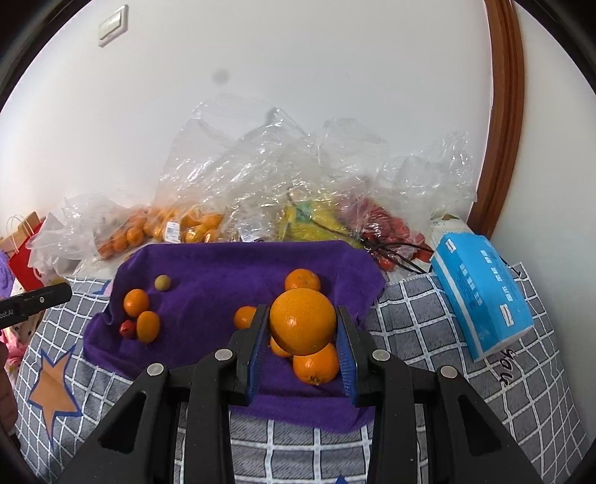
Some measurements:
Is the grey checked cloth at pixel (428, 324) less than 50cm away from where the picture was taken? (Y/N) Y
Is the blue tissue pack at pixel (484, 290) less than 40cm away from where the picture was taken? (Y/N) Y
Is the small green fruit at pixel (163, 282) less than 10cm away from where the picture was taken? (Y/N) N
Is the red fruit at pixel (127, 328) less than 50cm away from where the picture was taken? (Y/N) Y
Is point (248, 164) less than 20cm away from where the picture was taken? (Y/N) N
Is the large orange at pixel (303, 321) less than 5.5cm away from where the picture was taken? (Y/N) N
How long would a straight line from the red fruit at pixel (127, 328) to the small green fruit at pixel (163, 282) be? approximately 8.8cm
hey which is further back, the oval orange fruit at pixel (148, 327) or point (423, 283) point (423, 283)
